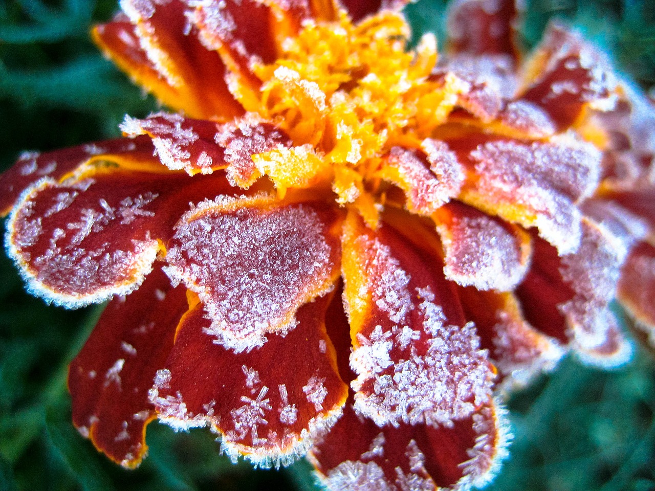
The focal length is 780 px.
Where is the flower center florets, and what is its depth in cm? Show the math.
Position in the image: (350, 105)
Edges: (273, 181), (432, 36)
Apparent span = sqrt((432 - 273)^2 + (181 - 36)^2) = 215 px
Physical span: about 1.6 cm
Depth = focal length * physical span / apparent span = 780 * 1.6 / 215 = 5.8 cm
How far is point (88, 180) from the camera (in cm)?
5.5
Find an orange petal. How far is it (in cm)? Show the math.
Position in the image: (98, 229)
Edges: (18, 265), (222, 179)
Apparent span = sqrt((222 - 18)^2 + (265 - 179)^2) = 221 px
Physical span: about 1.5 cm
Depth = focal length * physical span / apparent span = 780 * 1.5 / 221 = 5.3 cm
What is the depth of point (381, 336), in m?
0.052
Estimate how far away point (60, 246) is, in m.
0.051
